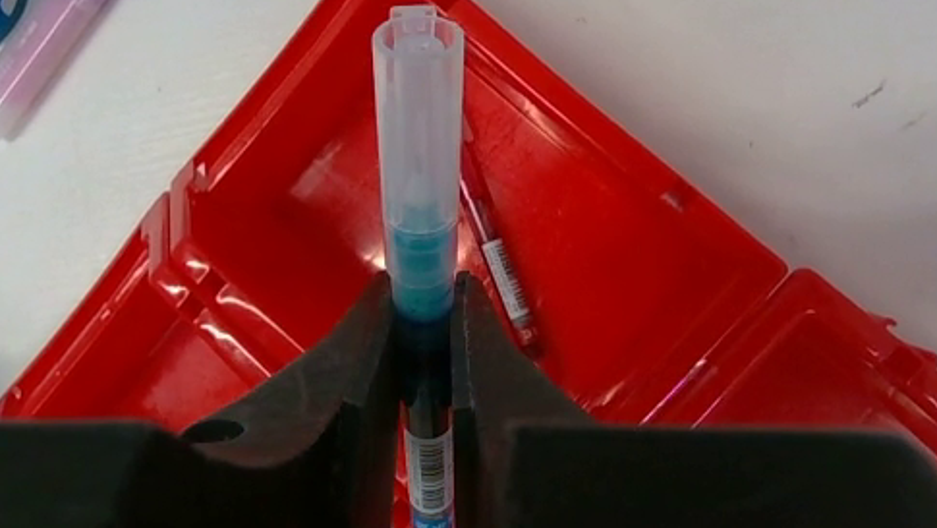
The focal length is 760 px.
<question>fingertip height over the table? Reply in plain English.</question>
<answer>The drop is 5.8in.</answer>
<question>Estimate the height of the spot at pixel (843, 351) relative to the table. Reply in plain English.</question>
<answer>Its height is 3.0in.</answer>
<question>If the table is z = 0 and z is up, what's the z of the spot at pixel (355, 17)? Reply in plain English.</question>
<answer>Its height is 1.5in.</answer>
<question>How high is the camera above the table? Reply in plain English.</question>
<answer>The camera is at 11.6in.</answer>
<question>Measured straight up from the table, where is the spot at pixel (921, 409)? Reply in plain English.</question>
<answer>It's 3.1in up.</answer>
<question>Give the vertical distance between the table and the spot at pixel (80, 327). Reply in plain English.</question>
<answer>Its height is 1.5in.</answer>
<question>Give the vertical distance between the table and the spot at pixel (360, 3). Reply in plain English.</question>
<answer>It's 1.6in up.</answer>
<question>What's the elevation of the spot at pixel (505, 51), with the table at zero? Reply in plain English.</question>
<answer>It's 3.1in up.</answer>
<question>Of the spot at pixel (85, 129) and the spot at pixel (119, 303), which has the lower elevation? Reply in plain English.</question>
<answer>The spot at pixel (85, 129) is lower.</answer>
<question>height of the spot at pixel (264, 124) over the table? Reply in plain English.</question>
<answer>Its height is 1.5in.</answer>
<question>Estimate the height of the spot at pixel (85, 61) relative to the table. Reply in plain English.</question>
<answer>It's 0.0in up.</answer>
